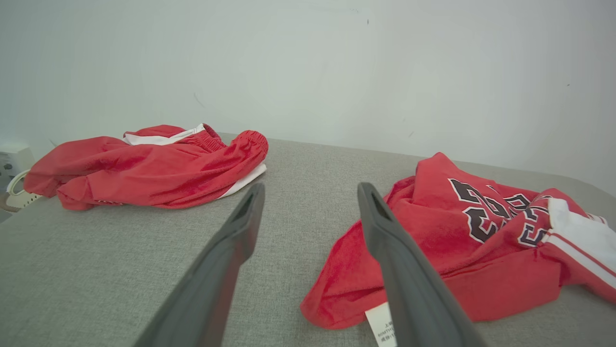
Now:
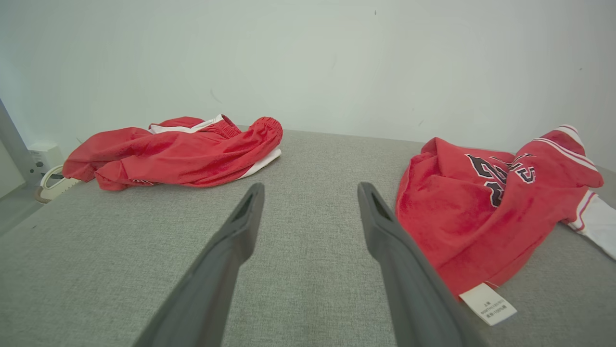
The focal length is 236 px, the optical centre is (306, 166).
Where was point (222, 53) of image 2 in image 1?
[208, 57]
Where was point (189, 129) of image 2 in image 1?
[168, 139]
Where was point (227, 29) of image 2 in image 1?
[213, 32]
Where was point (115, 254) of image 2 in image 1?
[73, 290]
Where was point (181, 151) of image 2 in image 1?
[154, 167]
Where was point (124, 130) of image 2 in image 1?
[95, 140]
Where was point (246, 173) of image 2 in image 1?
[227, 192]
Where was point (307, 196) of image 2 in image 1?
[293, 220]
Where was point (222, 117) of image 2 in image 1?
[204, 127]
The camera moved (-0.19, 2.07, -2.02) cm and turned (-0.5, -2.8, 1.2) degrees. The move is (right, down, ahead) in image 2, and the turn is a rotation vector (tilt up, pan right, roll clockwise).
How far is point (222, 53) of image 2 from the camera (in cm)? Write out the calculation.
Match in image 1: (208, 57)
Lens distortion: small
With the camera's turn undone = (208, 57) rotated by (0.5, 2.8, -1.2) degrees = (219, 59)
Disparity in y = 59 − 53 = 6 px, too small to triangulate
Estimated depth ≈ 57.2 cm
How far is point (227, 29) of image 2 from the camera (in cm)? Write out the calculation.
Match in image 1: (213, 32)
Lens distortion: small
With the camera's turn undone = (213, 32) rotated by (0.5, 2.8, -1.2) degrees = (223, 34)
Disparity in y = 34 − 29 = 5 px, too small to triangulate
Estimated depth ≈ 54.8 cm
